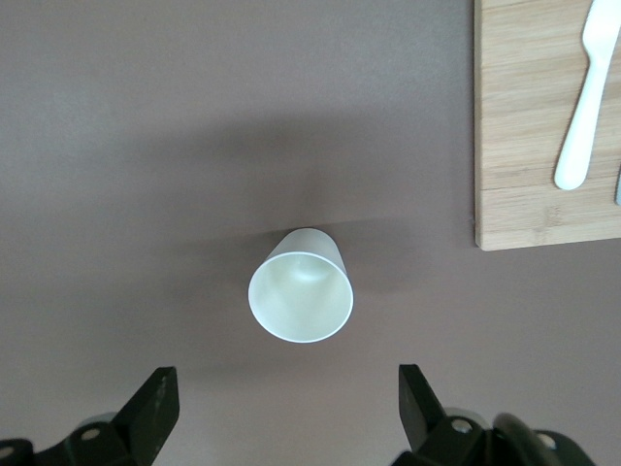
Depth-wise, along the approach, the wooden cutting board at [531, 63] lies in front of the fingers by 12.7 cm.
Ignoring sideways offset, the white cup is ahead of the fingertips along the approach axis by 16.7 cm.
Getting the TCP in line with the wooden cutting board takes 17.2 cm to the right and 17.1 cm up.
